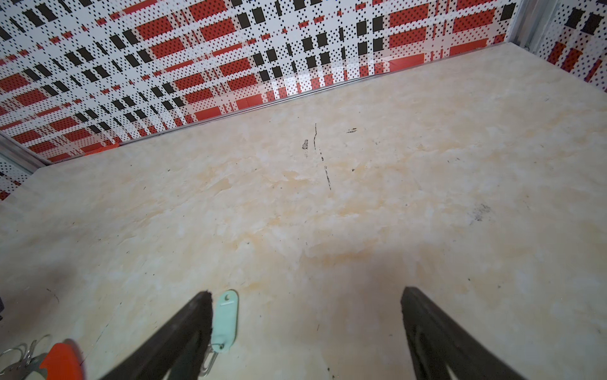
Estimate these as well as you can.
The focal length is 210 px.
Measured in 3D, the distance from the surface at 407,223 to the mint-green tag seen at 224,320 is 20.1 cm.
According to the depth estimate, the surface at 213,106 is 53.2 cm from the camera.
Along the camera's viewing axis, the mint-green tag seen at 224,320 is 20.2 cm out.
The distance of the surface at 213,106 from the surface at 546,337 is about 62.2 cm.
